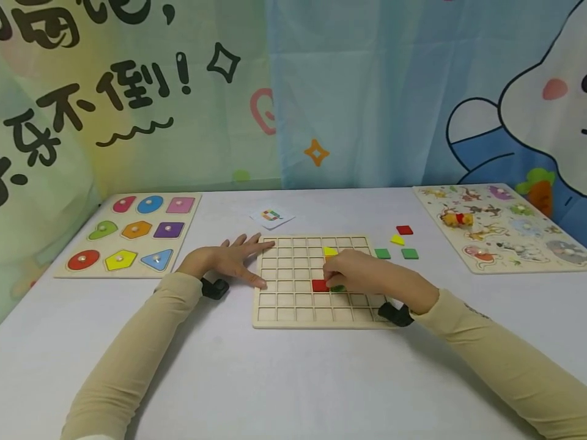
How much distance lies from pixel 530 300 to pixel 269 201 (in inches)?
20.52

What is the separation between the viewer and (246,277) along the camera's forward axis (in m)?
0.507

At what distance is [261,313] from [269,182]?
419 mm

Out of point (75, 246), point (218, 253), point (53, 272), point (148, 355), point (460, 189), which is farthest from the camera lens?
point (460, 189)

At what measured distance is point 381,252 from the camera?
0.579m

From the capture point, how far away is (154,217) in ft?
2.149

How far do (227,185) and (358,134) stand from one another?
13.96 inches

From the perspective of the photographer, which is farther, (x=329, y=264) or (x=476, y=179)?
(x=476, y=179)

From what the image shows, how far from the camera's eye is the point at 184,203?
27.59 inches

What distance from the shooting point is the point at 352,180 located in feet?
2.523

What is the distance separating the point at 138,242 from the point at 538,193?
0.882 meters

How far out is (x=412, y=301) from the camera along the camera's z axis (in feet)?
1.300

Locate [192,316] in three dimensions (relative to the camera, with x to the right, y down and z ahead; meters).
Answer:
(-0.159, 0.168, 0.461)

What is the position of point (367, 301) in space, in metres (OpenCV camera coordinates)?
(0.117, 0.145, 0.493)

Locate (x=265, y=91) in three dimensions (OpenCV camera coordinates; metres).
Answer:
(-0.062, -0.308, 0.649)

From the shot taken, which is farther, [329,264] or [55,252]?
[55,252]

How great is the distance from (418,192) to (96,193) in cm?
76.6

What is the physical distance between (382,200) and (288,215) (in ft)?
0.743

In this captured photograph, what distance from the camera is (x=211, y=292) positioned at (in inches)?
18.50

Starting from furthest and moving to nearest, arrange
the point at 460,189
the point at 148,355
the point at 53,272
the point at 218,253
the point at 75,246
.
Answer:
the point at 460,189, the point at 75,246, the point at 53,272, the point at 218,253, the point at 148,355

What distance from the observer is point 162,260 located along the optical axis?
556mm

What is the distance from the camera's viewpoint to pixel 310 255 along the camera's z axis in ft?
1.892

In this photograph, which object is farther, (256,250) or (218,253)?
(256,250)
